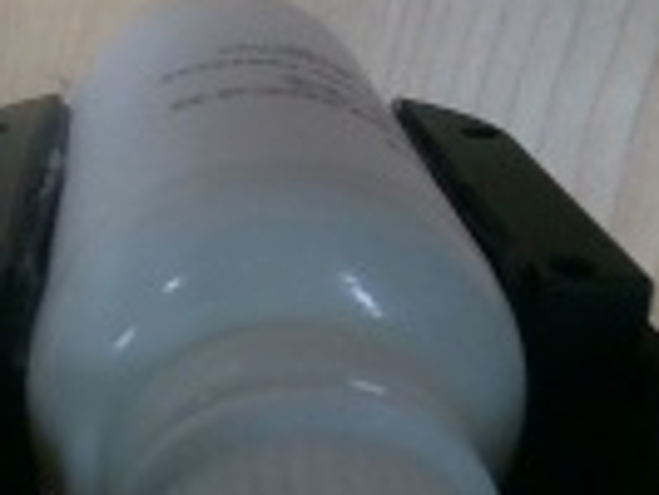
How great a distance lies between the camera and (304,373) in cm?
6.9

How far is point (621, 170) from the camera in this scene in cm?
23.7

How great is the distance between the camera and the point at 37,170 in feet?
0.306

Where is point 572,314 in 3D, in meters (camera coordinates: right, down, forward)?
(0.017, 0.005, 0.083)

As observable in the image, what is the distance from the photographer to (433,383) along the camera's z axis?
75mm

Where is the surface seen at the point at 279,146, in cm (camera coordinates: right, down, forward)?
(-0.4, -0.8, 8.1)

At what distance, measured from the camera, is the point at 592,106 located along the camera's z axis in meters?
0.227

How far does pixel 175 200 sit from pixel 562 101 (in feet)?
0.532

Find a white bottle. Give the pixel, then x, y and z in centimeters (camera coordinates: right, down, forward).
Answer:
(260, 294), at (-0.5, 0.3, 7.3)

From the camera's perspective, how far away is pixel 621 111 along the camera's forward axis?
22.9 cm

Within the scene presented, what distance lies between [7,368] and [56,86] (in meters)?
0.131

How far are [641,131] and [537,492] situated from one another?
0.157 meters

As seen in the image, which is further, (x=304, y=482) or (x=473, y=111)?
(x=473, y=111)

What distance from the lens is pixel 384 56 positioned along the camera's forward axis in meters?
0.211

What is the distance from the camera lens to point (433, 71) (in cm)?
21.6

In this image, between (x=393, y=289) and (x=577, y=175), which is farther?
(x=577, y=175)
